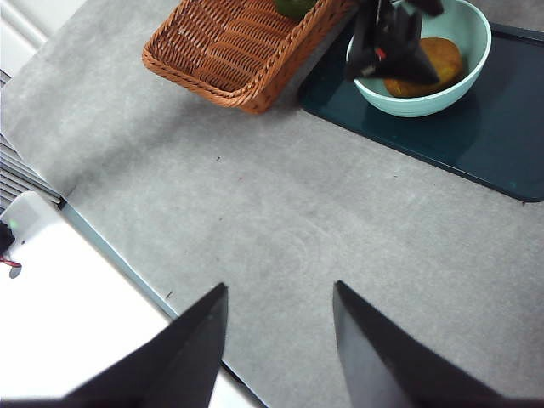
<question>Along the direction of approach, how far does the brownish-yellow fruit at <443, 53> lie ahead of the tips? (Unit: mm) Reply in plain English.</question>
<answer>Moving straight along its axis, the tool tip reaches the level of the brownish-yellow fruit at <443, 53> after 259 mm.</answer>
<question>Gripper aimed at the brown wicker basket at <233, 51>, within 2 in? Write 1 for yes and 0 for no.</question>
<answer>0</answer>
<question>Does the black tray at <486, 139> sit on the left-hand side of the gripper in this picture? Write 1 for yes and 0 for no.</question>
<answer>0</answer>
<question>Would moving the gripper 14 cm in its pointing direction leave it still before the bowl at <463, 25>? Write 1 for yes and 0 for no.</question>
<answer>1</answer>
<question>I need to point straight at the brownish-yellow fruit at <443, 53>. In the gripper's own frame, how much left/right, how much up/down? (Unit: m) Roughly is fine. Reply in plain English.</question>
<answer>To line the gripper up with the brownish-yellow fruit at <443, 53> in its own frame, it should move 0.14 m right and 0.07 m up.</answer>
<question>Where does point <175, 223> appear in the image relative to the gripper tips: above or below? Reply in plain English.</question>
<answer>Point <175, 223> appears above the gripper tips in the image.</answer>
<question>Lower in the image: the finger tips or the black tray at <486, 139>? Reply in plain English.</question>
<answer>The finger tips are lower in the image.</answer>
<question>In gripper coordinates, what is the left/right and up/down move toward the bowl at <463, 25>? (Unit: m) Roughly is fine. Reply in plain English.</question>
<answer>In the tool frame, pointing the fingers straight at the bowl at <463, 25> calls for a shift of 0.17 m right and 0.10 m up.</answer>
